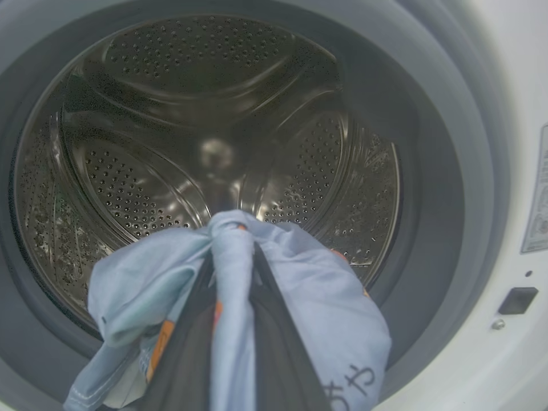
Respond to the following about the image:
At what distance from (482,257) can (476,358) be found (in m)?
0.08

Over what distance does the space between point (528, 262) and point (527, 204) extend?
1.55 inches

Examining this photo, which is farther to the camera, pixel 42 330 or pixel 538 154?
pixel 42 330

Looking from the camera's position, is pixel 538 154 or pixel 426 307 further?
pixel 426 307

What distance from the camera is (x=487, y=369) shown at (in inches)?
7.70

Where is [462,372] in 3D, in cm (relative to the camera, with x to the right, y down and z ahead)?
(12.3, 10.9, 19.2)

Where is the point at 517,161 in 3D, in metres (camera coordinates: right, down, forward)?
(0.106, -0.019, 0.129)

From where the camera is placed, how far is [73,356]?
0.640ft

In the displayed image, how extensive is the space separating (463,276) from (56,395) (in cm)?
25.5

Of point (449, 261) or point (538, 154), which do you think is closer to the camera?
point (538, 154)

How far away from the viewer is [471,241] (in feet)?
0.50

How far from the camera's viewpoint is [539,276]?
16.3 cm

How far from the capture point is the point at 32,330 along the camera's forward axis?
6.99 inches

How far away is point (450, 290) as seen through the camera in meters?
0.17

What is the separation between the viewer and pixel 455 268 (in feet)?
0.53

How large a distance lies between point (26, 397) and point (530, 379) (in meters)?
0.32

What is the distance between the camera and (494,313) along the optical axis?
6.75 inches

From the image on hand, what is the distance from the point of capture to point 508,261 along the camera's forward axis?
0.509ft

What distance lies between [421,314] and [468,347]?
1.36 inches

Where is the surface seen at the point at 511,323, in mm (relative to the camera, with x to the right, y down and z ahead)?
(143, 72, 178)

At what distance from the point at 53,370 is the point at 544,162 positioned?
303 millimetres
